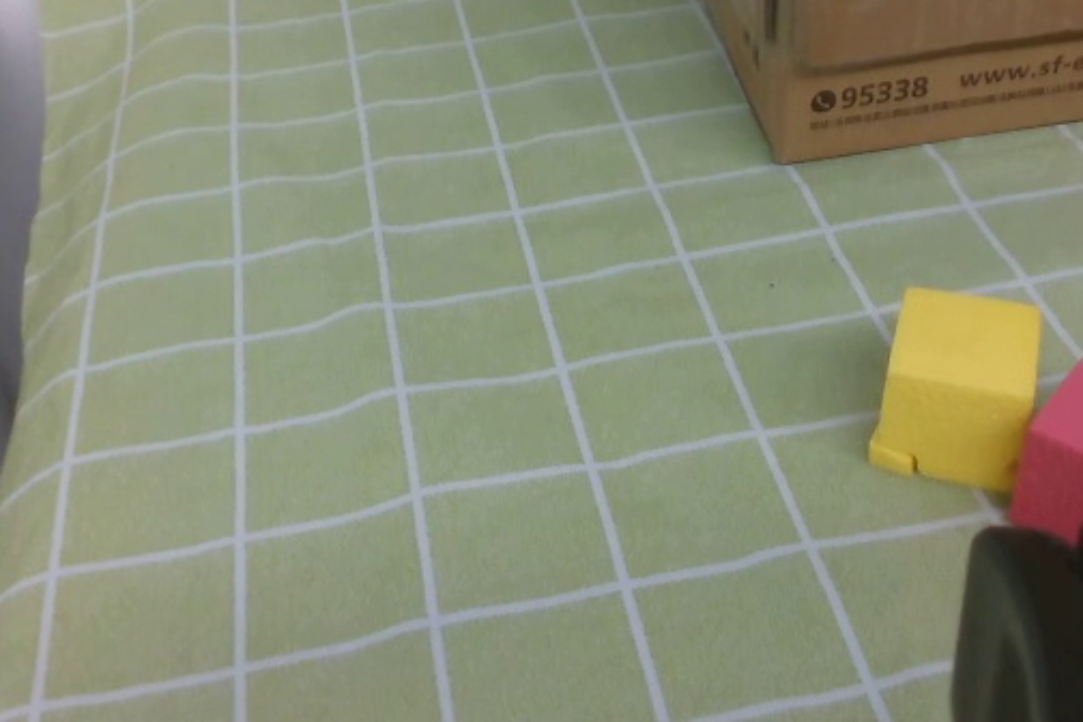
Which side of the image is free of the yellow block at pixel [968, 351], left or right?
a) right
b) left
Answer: b
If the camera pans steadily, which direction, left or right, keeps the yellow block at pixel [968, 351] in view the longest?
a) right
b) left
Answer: a
